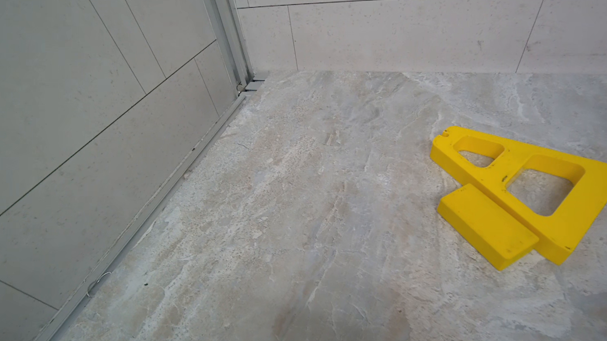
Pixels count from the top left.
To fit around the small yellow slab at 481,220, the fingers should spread 31 mm.
